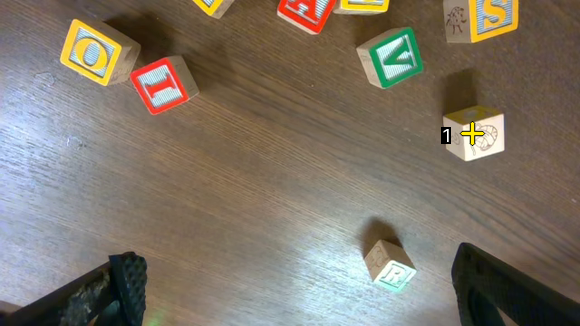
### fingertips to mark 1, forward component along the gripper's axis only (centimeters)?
Approx. 13.3 cm

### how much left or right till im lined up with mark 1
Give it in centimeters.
Right by 13.5 cm

